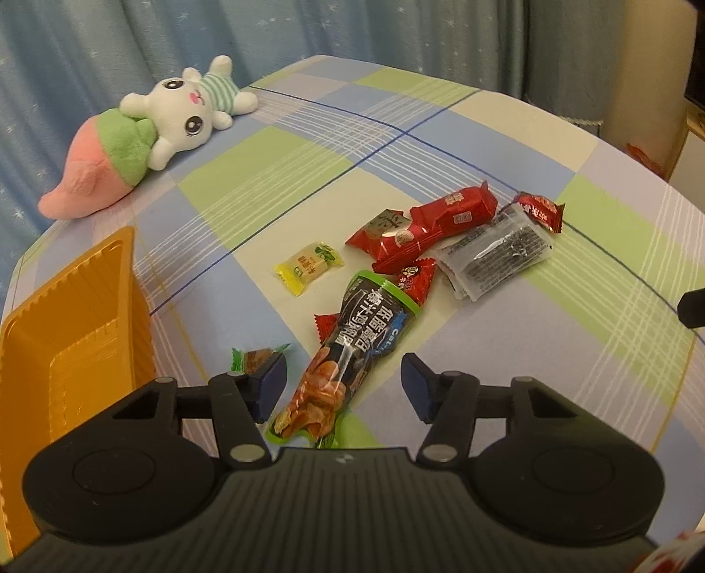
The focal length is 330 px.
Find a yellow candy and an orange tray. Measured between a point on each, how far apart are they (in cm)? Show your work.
Yellow candy: at (309, 267), depth: about 23.8 cm
Orange tray: at (88, 309), depth: about 24.0 cm
Gap across the image: about 21.8 cm
Depth gap = 24.0 - 23.8 = 0.2 cm
Distance = sqrt(gap across the image^2 + depth gap^2) = sqrt(21.8^2 + 0.2^2) = 21.8 cm
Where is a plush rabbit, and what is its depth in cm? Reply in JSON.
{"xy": [154, 128], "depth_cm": 36.9}
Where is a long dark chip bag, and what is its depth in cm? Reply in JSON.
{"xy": [353, 348], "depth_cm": 17.3}
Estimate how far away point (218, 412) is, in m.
0.075
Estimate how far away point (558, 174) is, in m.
0.255
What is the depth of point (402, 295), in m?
0.187
